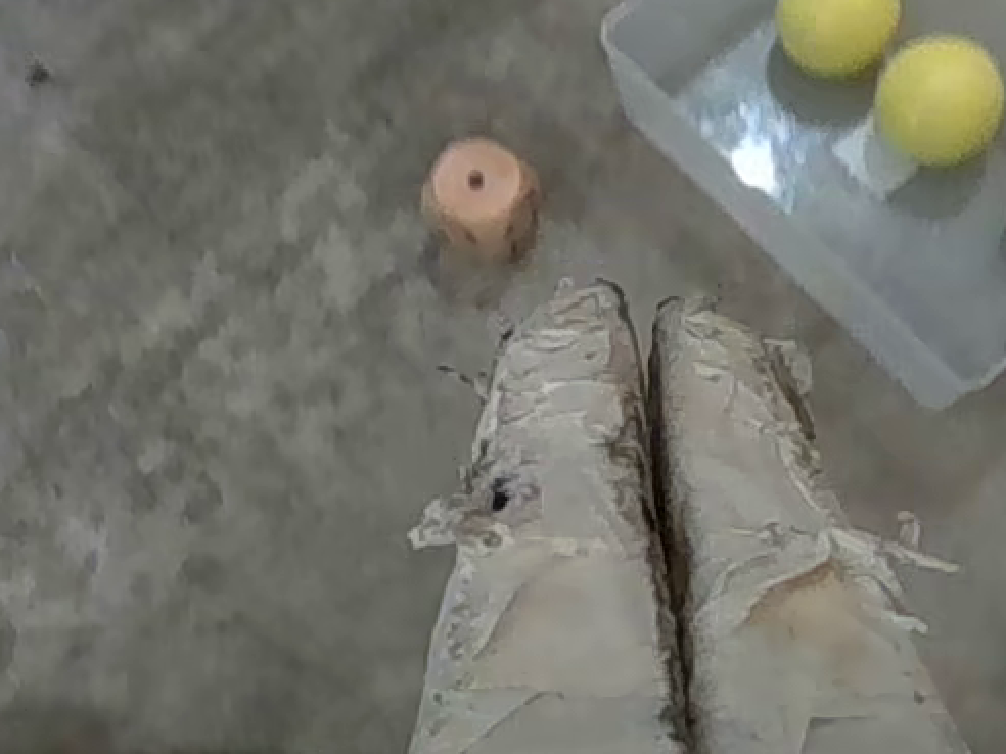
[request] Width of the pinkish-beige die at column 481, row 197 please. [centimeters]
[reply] 6.3 cm
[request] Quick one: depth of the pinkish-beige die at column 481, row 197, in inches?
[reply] 27.2 in
